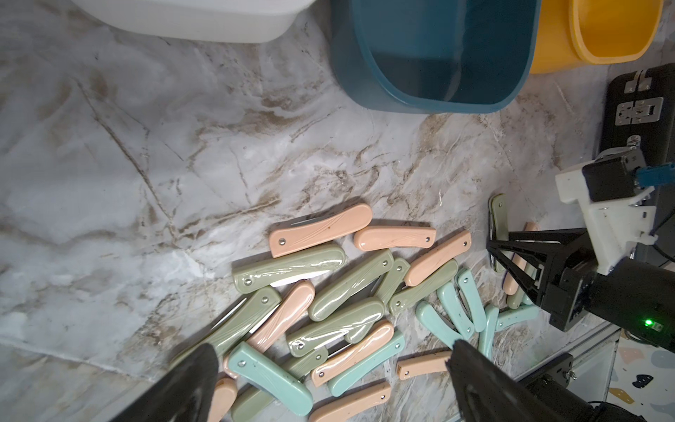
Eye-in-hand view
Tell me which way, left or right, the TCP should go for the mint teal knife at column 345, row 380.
For the mint teal knife at column 345, row 380, it's right.
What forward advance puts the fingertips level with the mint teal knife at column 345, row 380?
That'd be 87 mm.
